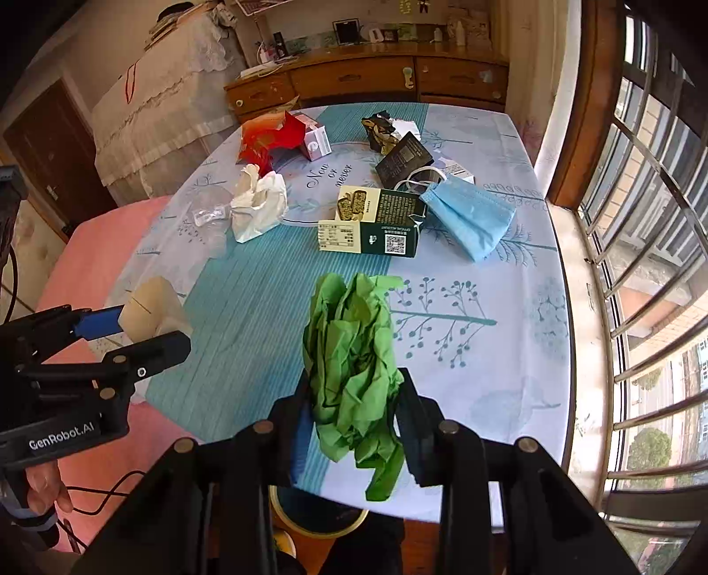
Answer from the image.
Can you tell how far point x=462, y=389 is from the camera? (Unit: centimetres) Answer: 19.3 cm
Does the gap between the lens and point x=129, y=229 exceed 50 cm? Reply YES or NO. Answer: YES
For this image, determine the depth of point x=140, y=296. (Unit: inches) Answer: 5.3 in
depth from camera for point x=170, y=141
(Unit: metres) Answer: 1.004 m
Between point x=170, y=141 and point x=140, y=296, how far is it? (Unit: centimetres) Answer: 149.9 cm
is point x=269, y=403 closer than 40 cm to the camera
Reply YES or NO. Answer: YES
